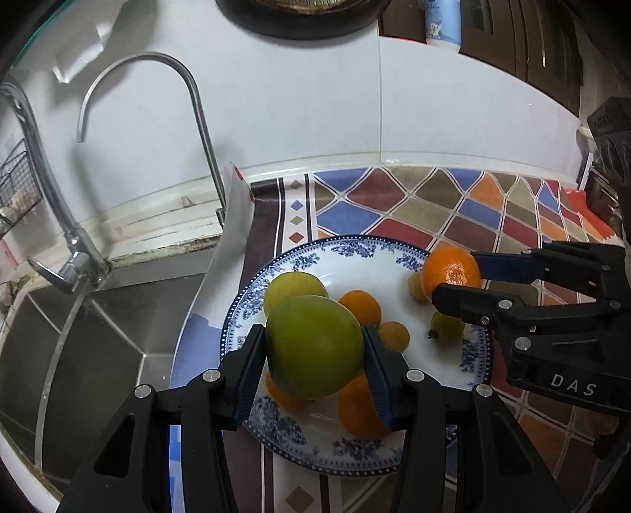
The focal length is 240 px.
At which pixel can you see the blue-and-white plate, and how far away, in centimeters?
(347, 253), 24.4 centimeters

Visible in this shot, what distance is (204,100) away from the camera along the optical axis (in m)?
0.243

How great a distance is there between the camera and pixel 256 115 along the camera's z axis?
0.273 meters

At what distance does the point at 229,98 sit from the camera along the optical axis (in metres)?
0.249

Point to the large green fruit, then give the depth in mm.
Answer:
[314, 346], 94 mm

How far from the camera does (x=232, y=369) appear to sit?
3.20 inches

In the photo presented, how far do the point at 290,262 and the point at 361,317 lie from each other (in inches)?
3.92

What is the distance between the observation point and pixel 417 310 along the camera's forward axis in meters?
0.192

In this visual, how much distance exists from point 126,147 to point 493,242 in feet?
1.793

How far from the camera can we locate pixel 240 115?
0.881ft

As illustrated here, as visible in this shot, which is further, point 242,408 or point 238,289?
point 238,289

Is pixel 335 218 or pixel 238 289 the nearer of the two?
pixel 238 289

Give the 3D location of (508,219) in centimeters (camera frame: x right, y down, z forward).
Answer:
(31.5, -7.8, 28.9)

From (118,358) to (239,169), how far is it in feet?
0.992

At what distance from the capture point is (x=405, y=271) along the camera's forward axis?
0.221 m

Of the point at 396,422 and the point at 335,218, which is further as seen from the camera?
the point at 335,218

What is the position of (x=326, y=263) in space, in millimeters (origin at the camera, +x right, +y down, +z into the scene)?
(13, -5, 238)

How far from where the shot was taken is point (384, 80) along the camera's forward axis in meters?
0.250

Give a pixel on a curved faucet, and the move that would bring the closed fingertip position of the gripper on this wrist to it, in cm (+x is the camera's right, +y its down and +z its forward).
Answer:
(197, 114), offset (-11.3, -18.6, 5.3)

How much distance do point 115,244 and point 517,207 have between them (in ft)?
2.431

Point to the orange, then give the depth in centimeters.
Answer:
[450,272], 12.7 centimeters
